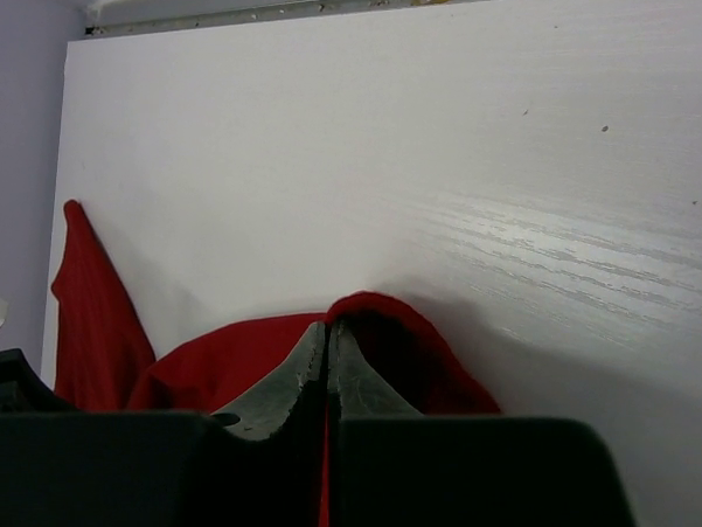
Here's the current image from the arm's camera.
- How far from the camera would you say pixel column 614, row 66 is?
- I'd estimate 13.0 cm.
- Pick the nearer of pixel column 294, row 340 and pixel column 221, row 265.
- Pixel column 294, row 340, I think.
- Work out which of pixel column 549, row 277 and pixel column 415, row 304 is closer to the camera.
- It's pixel column 549, row 277.
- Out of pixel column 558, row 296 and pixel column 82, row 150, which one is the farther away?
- It's pixel column 82, row 150.
